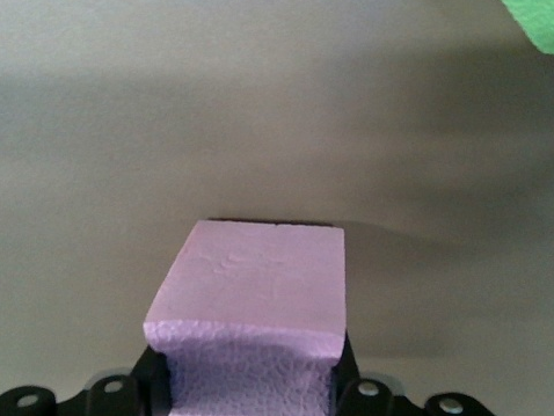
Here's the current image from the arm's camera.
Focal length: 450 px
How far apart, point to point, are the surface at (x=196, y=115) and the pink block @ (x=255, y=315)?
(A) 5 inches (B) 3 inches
B
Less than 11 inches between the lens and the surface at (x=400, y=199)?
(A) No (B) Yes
B
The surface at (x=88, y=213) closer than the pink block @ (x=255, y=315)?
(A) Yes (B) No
B
